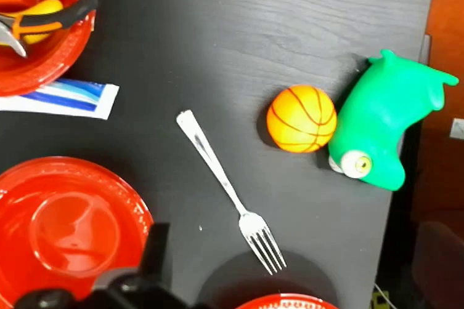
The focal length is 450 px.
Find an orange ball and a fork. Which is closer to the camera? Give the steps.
Orange ball: at (302, 117), depth ≈ 39.9 cm
Fork: at (232, 192), depth ≈ 46.9 cm
Comparison: 39.9 < 46.9
Closer: orange ball
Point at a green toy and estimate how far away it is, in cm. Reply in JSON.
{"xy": [385, 119], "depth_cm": 40.5}
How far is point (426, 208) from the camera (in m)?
1.30
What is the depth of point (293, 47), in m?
0.44
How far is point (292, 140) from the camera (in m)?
0.41
